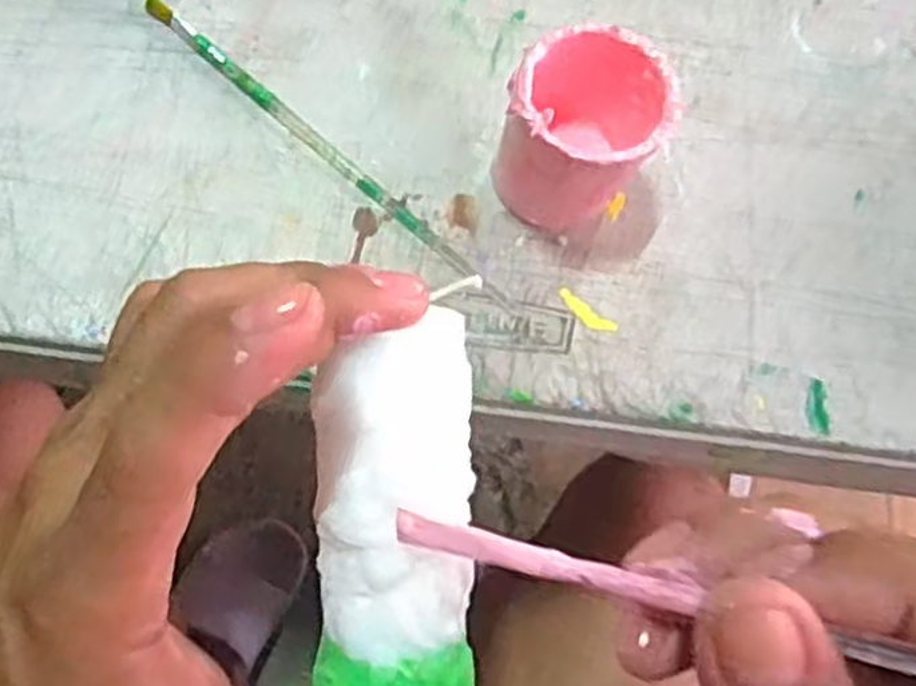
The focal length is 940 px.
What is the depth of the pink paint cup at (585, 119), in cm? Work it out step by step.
Edge pixels: (645, 39), (504, 206)
True span ≈ 7.6 cm
Span in the image = √((645 − 504)² + (206 − 39)²) = 219 px
Distance from the camera = focal length × true span / span in the image = 940 × 7.6 / 219 = 32.6 cm
